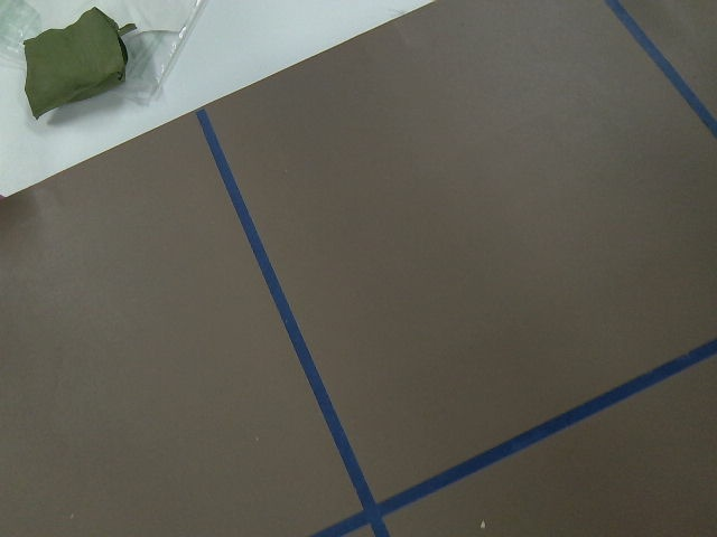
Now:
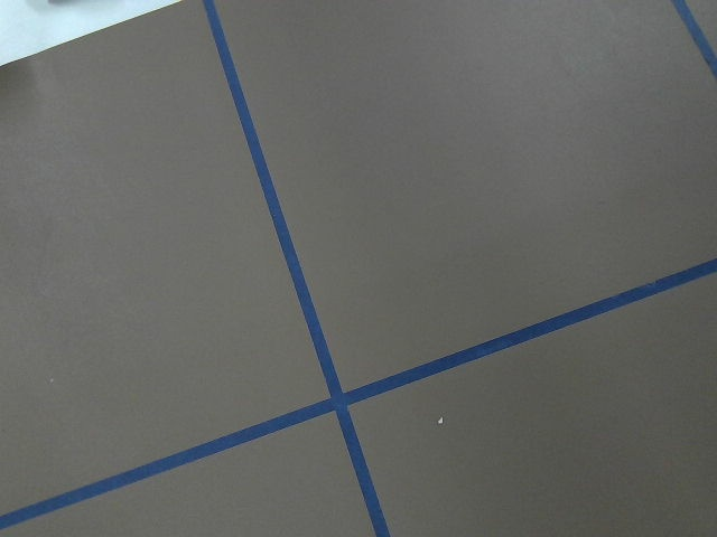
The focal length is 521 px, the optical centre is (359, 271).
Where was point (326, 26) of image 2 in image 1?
[321, 126]
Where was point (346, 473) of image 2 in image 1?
out of view
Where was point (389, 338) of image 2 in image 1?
[419, 440]
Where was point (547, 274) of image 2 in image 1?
[575, 355]
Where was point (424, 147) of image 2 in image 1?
[431, 235]
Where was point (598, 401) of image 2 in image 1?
[650, 488]
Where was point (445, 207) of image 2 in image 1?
[460, 295]
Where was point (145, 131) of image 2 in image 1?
[150, 247]
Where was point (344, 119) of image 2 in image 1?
[348, 215]
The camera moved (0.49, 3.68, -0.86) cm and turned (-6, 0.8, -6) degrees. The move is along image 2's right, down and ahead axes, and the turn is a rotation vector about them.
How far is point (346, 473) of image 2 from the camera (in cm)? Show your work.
Match in image 1: out of view, so can't triangulate
Depth by eye ~ 39.4 cm
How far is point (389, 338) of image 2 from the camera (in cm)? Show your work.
Match in image 1: (419, 440)
Lens distortion: small
Without the rotation = (419, 440) rotated by (6, -0.8, 6) degrees = (395, 386)
Shift in y = 386 - 338 = 48 px
Pixels from centre = 386 - 271 = 115 px
Depth = (focal length * move down - pixels from centre * move ahead) / shift = (521 * 3.68 - 115 * (-0.86)) / 48 = (1917.28 - (-98.9)) / 48 = 2016.18 / 48 = 42.0 cm
